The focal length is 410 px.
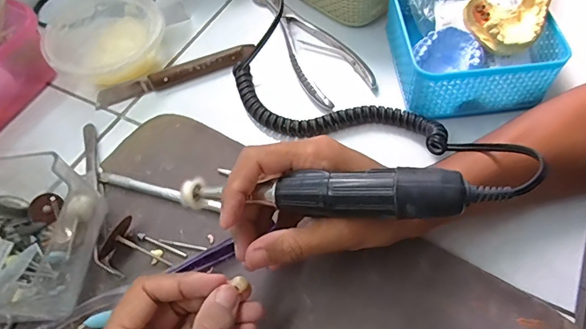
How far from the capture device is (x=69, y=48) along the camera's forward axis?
0.387 meters

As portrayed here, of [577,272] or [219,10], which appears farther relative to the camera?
[219,10]

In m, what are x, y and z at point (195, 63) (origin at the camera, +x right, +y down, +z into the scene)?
(-0.090, -0.097, 0.397)

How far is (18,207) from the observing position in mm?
329

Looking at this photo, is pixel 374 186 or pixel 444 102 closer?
pixel 374 186

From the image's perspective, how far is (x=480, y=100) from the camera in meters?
0.330

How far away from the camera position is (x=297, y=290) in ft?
0.958

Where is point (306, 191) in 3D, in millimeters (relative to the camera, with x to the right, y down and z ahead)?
(8, 15, 237)

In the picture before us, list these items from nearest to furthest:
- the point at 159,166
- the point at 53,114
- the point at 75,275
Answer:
the point at 75,275
the point at 159,166
the point at 53,114

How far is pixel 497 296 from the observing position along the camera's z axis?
0.272 metres

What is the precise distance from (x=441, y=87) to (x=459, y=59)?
54mm

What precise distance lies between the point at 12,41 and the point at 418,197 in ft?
1.200

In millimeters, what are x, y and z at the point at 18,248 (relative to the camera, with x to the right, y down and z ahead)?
(-188, 57, 320)

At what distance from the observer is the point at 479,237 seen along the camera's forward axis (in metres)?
0.299

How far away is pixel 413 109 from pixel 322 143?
131mm

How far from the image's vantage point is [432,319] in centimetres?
27.4

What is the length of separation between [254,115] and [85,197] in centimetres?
14.1

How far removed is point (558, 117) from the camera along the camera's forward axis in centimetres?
27.9

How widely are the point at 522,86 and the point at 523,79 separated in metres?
0.011

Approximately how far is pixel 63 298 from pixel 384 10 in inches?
13.76

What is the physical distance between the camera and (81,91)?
416 mm

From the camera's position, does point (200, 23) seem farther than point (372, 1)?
Yes

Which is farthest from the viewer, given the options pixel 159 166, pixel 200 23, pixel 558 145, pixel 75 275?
pixel 200 23
